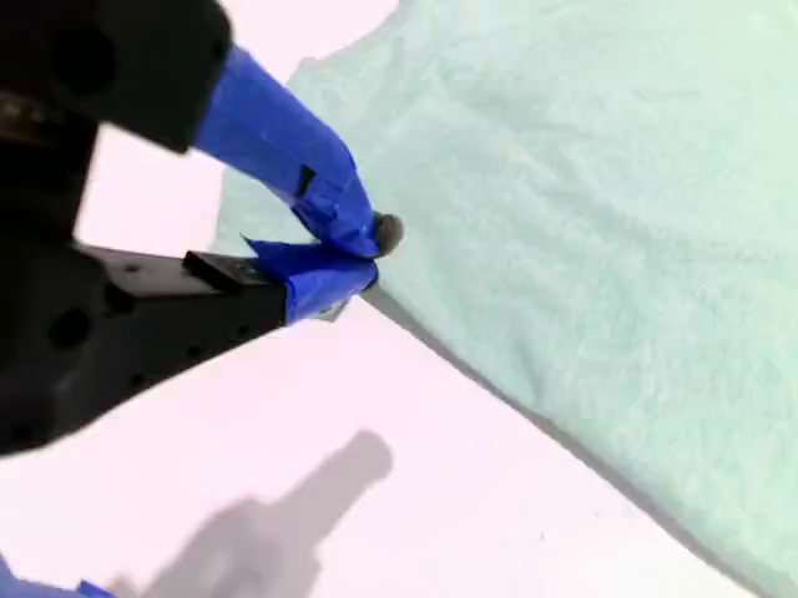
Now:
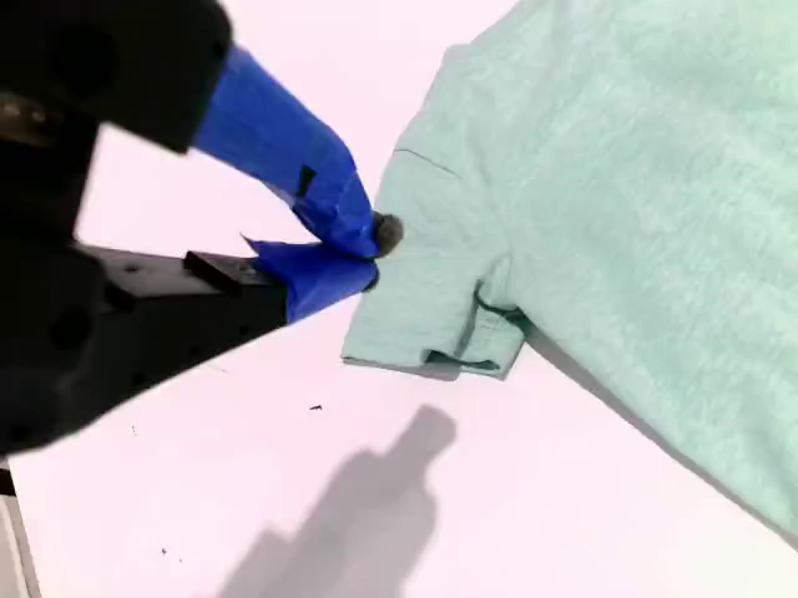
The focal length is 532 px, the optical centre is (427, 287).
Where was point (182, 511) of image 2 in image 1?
out of view
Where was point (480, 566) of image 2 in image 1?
[284, 484]
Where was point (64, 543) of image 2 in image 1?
out of view
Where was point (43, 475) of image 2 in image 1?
out of view
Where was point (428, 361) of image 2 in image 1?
hidden
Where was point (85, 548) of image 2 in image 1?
out of view
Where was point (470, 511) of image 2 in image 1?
[282, 444]
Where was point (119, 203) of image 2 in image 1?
out of view
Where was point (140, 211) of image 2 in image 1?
out of view
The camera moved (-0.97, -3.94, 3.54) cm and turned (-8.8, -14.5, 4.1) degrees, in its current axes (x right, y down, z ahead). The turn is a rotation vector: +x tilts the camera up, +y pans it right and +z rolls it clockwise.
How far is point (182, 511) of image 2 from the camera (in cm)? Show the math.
Match in image 1: out of view, so can't triangulate
Depth: about 20.3 cm
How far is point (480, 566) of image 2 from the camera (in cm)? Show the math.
Match in image 1: (284, 484)
Lens distortion: too large to triangulate
Depth: about 14.3 cm
